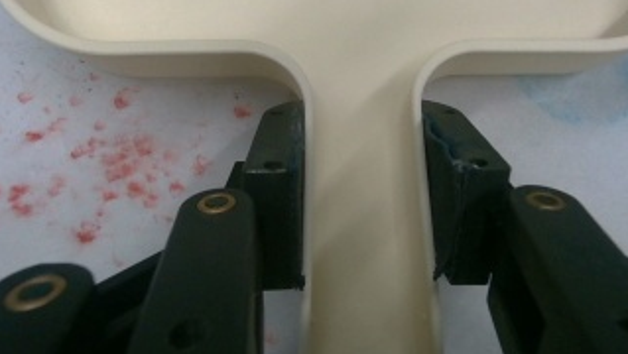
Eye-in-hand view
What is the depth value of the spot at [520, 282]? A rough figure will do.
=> It's roughly 6 cm from the lens.
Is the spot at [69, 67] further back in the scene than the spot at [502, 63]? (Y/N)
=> Y
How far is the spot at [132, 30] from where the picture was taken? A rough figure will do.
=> Looks like 11 cm.
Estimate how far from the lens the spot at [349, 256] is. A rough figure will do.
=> About 9 cm.
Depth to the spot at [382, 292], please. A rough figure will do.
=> Close to 9 cm.
